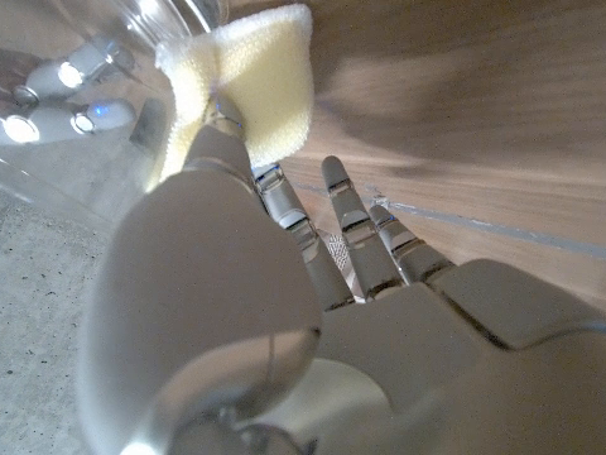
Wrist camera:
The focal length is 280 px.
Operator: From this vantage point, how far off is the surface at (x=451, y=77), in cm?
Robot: 11.2
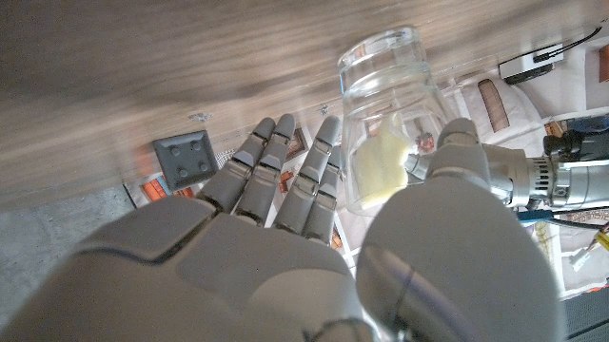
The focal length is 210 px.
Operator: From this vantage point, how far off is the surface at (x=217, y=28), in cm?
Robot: 8.0
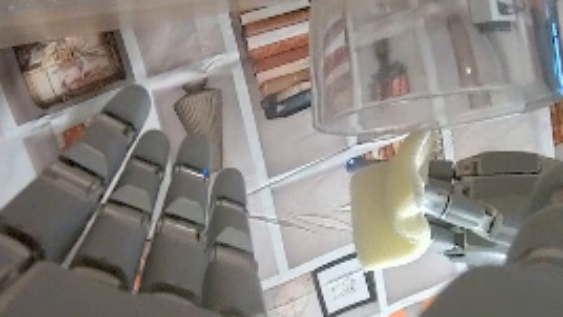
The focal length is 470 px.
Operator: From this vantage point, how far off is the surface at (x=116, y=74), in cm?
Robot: 65.9
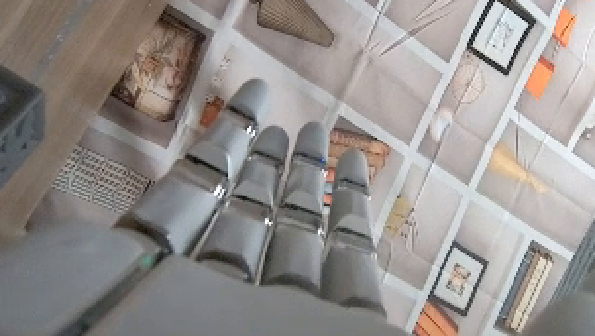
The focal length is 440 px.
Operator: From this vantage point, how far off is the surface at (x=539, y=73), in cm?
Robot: 76.5
